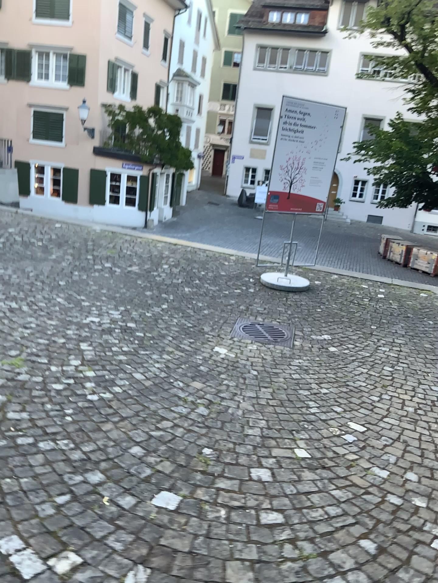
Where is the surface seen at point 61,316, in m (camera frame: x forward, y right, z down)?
(4.08, -1.30, 0.26)

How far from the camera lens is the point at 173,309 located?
4758mm

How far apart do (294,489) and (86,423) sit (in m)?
1.06

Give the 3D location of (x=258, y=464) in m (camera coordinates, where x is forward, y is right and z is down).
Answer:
(2.32, 0.19, 0.85)

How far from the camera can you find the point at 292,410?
298 cm

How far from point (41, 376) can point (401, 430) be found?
2.15 m

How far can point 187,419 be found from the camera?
2.68 metres

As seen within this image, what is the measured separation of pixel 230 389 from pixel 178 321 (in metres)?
1.39

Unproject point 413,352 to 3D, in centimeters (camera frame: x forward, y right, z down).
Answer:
(435, 172, 60)

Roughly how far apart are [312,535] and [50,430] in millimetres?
1280

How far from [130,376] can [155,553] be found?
4.94 feet

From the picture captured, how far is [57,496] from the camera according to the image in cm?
189

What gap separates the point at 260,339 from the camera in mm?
4289

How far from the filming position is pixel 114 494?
196 cm

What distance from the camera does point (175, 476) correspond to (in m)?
2.15

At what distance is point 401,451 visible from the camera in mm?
2629

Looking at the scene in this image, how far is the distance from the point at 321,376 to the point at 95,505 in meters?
2.15

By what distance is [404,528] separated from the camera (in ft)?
6.54
